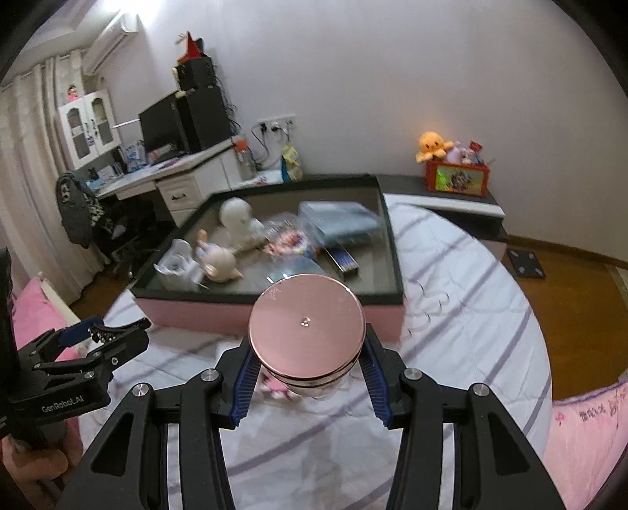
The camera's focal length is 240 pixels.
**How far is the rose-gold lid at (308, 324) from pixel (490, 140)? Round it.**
5 feet

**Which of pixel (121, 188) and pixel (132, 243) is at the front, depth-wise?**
Pixel (121, 188)

